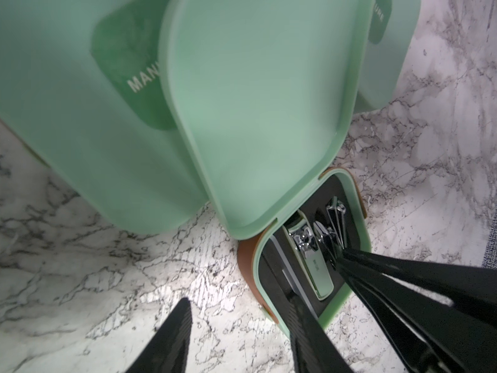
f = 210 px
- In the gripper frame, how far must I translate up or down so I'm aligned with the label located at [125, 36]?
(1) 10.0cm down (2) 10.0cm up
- (2) 10.0cm up
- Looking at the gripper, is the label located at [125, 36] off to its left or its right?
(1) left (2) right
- (1) left
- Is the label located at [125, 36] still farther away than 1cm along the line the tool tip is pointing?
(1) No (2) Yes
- (2) Yes
